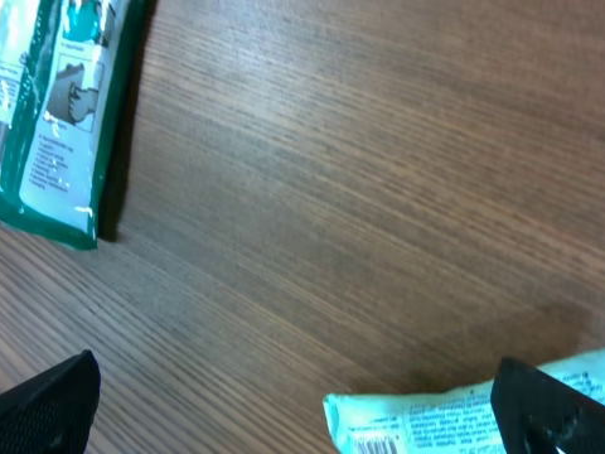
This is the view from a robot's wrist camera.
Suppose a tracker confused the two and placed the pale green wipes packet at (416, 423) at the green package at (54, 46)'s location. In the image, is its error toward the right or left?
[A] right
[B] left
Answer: B
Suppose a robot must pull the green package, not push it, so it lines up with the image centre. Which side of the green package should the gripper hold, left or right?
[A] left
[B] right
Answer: B
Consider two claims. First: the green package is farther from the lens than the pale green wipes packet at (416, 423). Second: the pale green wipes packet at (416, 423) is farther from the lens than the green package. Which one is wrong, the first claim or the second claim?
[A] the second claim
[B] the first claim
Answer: A
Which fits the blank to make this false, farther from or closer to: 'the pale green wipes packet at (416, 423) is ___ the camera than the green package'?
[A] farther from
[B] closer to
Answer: A
